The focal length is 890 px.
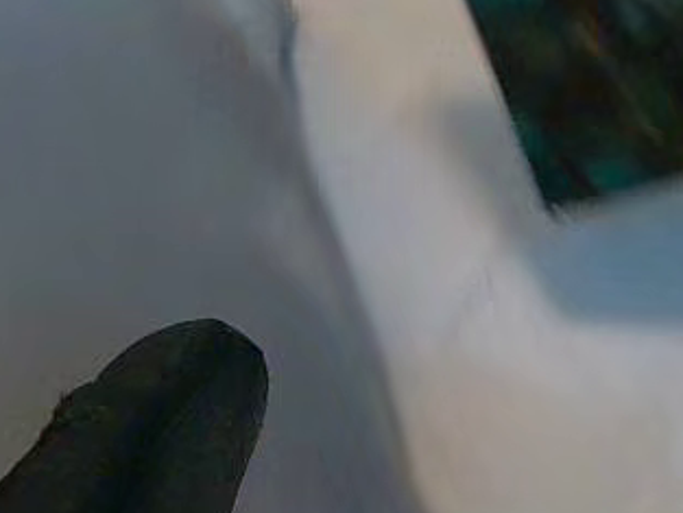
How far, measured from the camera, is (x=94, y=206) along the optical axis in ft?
0.763

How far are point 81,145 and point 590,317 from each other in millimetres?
178

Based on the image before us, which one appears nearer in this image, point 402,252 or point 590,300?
point 590,300

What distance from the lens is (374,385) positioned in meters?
0.325

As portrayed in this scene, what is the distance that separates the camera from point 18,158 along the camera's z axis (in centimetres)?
23.4

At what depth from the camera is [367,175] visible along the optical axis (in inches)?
15.60

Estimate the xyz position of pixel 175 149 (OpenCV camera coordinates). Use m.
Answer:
(-0.046, -0.030, 0.266)

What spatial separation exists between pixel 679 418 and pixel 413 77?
0.219 meters

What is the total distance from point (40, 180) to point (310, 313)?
0.075 metres

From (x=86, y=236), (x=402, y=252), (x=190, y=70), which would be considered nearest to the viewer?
(x=86, y=236)

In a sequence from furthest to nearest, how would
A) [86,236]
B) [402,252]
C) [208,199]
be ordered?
[402,252] → [208,199] → [86,236]

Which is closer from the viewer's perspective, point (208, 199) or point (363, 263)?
point (208, 199)

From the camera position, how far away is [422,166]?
390 mm

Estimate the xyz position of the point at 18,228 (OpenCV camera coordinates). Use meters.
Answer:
(-0.073, -0.006, 0.217)

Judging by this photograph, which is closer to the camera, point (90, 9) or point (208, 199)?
point (208, 199)

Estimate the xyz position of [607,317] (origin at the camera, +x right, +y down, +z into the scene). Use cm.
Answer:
(9.6, 2.2, 31.0)

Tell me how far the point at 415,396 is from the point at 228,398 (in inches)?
8.96

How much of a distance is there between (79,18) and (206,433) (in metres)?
0.236

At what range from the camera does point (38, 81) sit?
0.852ft

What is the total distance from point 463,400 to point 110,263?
140mm

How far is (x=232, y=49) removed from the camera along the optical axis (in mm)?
332

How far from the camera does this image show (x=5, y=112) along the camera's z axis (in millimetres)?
245

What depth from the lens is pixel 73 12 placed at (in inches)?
11.70
